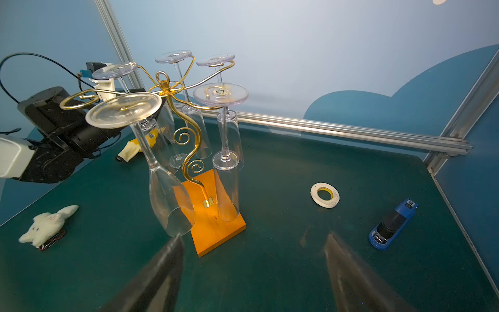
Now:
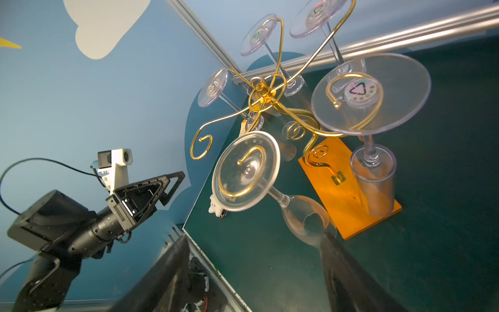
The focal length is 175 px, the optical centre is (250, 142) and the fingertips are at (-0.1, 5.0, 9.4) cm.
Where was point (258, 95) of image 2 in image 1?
[159, 88]
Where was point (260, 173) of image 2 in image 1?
[139, 113]
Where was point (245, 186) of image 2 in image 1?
[120, 120]
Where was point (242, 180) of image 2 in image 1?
[120, 117]
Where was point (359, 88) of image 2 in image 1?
[221, 91]
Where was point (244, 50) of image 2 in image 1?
[159, 59]
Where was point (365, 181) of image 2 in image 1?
[218, 170]
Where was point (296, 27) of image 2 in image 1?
[201, 61]
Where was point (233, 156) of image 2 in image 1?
[118, 104]
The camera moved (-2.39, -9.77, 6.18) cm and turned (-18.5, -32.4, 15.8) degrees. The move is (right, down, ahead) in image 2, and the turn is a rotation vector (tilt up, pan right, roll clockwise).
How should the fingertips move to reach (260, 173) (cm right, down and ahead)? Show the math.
Match in image 1: (139, 113)
Lens distortion: small
With the camera's turn undone = (139, 113) rotated by (18.5, 32.4, -15.8) degrees = (235, 77)
Parallax in y = 77 - 173 = -96 px
Pixels from centre = 77 - 142 = -65 px
Depth = (focal length * move down - pixels from centre * move ahead) / parallax = (175 * (-9.77) - (-65) * 6.18) / (-96) = (-1709.75 - (-401.7)) / (-96) = -1308.05 / (-96) = 13.6 cm
Right of the camera ≈ 0.7 cm
Down from the camera ≈ 2.2 cm
Offset = (right, down, depth) - fingertips = (0.7, 2.2, 13.6) - (-0.1, 5.0, 9.4) = (0.8, -2.8, 4.2) cm
Between the fingers? no
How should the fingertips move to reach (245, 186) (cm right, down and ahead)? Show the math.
Match in image 1: (120, 120)
Lens distortion: small
With the camera's turn undone = (120, 120) rotated by (18.5, 32.4, -15.8) degrees = (225, 88)
Parallax in y = 88 - 186 = -98 px
Pixels from centre = 88 - 142 = -54 px
Depth = (focal length * move down - pixels from centre * move ahead) / parallax = (175 * (-9.77) - (-54) * 6.18) / (-98) = (-1709.75 - (-333.72)) / (-98) = -1376.03 / (-98) = 14.0 cm
Right of the camera ≈ -0.5 cm
Down from the camera ≈ 3.3 cm
Offset = (right, down, depth) - fingertips = (-0.5, 3.3, 14.0) - (-0.1, 5.0, 9.4) = (-0.4, -1.7, 4.6) cm
Between the fingers? no
